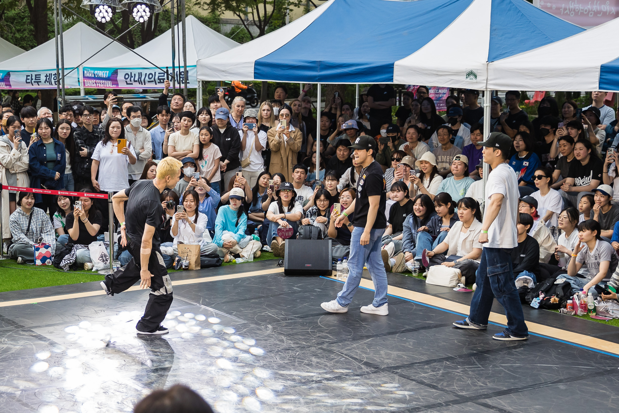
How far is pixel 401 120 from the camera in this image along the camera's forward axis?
1319 cm

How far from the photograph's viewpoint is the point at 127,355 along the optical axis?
540 centimetres

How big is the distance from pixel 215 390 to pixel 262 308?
2.27m

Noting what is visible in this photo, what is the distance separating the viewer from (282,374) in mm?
5031

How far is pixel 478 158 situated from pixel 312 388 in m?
6.27

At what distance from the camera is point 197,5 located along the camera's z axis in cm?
2572

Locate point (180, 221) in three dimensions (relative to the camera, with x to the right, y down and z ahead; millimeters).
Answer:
(-1806, 204, 8930)

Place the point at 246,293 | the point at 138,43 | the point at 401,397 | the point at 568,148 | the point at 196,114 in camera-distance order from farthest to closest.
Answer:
1. the point at 138,43
2. the point at 196,114
3. the point at 568,148
4. the point at 246,293
5. the point at 401,397

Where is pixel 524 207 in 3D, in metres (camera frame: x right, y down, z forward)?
(2.67, 0.02, 7.93)

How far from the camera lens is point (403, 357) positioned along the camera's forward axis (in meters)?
5.47

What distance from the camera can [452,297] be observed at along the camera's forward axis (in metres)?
7.46

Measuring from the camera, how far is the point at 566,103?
420 inches

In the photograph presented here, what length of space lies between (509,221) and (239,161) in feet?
18.9

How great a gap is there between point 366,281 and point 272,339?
103 inches

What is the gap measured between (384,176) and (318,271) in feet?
8.01

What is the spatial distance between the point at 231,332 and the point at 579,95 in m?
21.3

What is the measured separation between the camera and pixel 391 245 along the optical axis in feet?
29.2

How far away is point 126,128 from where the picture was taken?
10.1m

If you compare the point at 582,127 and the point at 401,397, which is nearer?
the point at 401,397

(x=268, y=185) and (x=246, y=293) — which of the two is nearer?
(x=246, y=293)

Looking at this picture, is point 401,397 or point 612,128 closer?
point 401,397

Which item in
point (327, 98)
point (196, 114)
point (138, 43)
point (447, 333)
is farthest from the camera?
point (138, 43)

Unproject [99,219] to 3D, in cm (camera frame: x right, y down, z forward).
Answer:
(-295, 18, 897)
